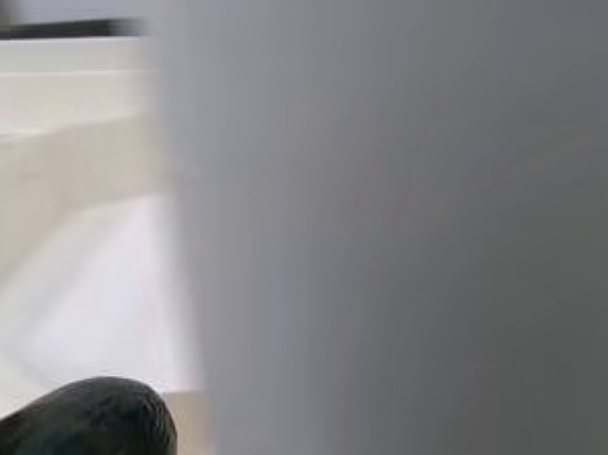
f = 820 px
Does the spot at <31, 429> sit beyond the 13 centimeters mark from the camera?
Options: Yes | No
Answer: No
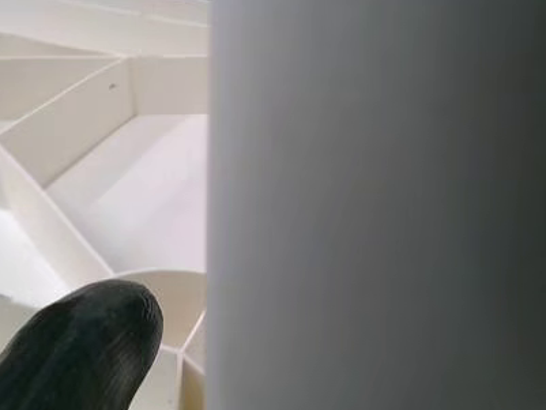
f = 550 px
Does the spot at <124, 348> sit beyond the 16 centimeters mark from the camera?
Options: Yes | No
Answer: No
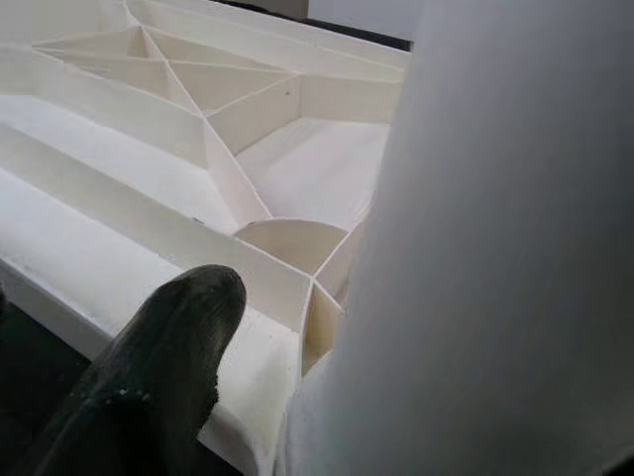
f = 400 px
Does the spot at <103, 256> sit beyond the 8.2 centimeters mark from the camera?
Options: Yes | No
Answer: Yes
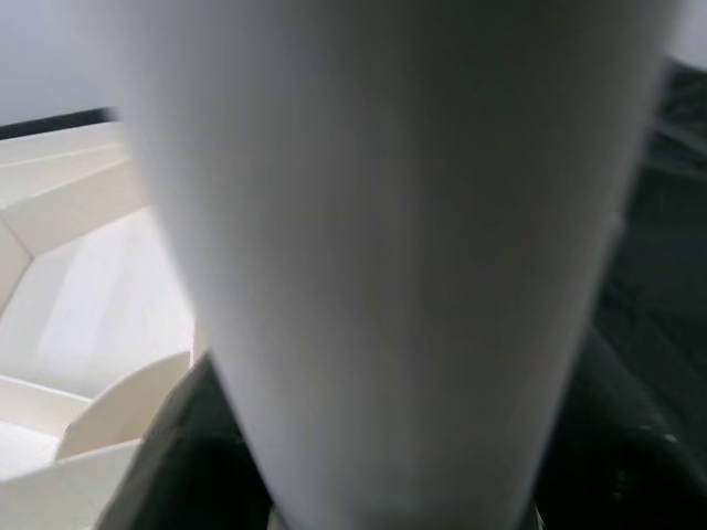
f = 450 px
Does the spot at <468, 219> sit beyond the 2 centimeters mark from the camera?
Options: No | Yes
Answer: Yes
